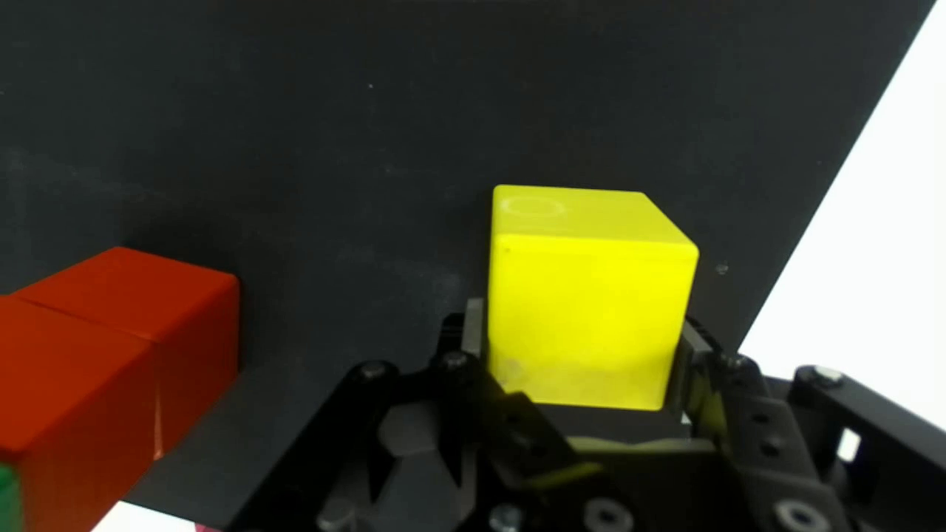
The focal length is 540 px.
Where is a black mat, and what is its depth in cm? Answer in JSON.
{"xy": [332, 111], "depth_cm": 18.9}
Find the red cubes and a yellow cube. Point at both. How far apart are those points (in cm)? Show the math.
Red cubes: at (125, 295), depth ≈ 17.8 cm
Yellow cube: at (591, 318), depth ≈ 14.2 cm
Gap in the image plane ≈ 14.6 cm
Depth gap = 17.8 - 14.2 = 3.6 cm
Total distance = √(gap in the image plane² + depth gap²) = √(14.6² + 3.6²) = 15.0 cm
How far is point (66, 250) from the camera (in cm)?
22.6
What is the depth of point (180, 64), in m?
0.188
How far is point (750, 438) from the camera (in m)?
0.093
